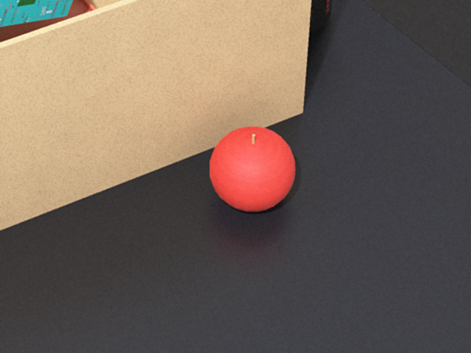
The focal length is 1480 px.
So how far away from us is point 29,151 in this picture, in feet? 4.2
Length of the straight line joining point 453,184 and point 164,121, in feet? 0.9
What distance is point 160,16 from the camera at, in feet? 4.1
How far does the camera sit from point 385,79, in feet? 4.8
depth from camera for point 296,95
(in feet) 4.6
